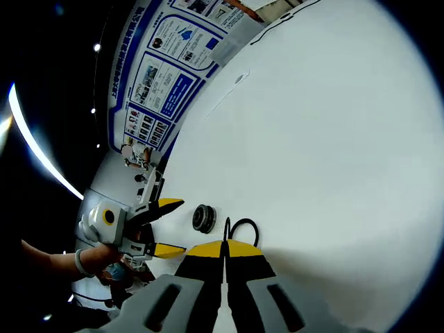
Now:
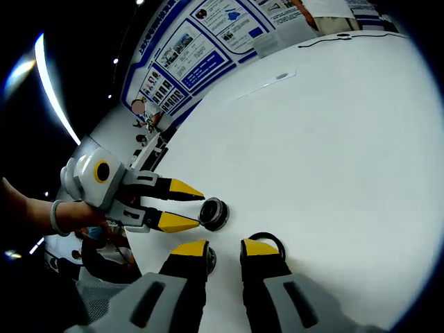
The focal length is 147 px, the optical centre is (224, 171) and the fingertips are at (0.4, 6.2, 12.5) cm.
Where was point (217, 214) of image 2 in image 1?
[204, 217]
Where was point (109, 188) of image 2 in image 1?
[117, 227]
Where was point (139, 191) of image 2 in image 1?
[139, 220]
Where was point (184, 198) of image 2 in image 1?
[171, 208]
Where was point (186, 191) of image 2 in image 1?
[170, 201]
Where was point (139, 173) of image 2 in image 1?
[136, 207]
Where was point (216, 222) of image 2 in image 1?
[206, 224]
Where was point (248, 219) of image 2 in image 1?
[229, 213]
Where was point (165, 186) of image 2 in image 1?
[156, 206]
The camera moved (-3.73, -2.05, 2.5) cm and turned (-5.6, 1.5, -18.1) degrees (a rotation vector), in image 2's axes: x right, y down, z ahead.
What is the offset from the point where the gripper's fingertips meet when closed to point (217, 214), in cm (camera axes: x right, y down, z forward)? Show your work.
In image 1: (204, 217)
Lens distortion: small
Without the rotation = (204, 217) rotated by (5.6, -1.5, 18.1) degrees = (190, 193)
Disparity in x = 190 - 217 = -27 px
Pixels from centre = 190 - 224 = -34 px
Depth = (focal length * move right - pixels from centre * move ahead) / disparity = (147 * (-3.73) - (-34) * 2.5) / (-27) = (-548.31 - (-85)) / (-27) = -463.31 / (-27) = 17.2 cm
Right of the camera = (x - centre x) * depth / focal length = (217 - 224) * 17.2 / 147 = -0.8 cm
Down from the camera = (y - centre y) * depth / focal length = (214 - 171) * 17.2 / 147 = 5.0 cm
Offset = (right, down, depth) - fingertips = (-0.8, 5.0, 17.2) - (0.4, 6.2, 12.5) = (-1.2, -1.2, 4.7) cm
Between the fingers? no
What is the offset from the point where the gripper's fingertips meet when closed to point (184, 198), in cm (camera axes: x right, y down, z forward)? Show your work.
In image 1: (171, 208)
Lens distortion: too large to triangulate
Depth by eye ~ 18.7 cm
Right of the camera ~ -5.2 cm
Down from the camera ~ 3.6 cm
Offset = (right, down, depth) - fingertips = (-5.2, 3.6, 18.7) - (0.4, 6.2, 12.5) = (-5.6, -2.6, 6.2) cm
Between the fingers? no
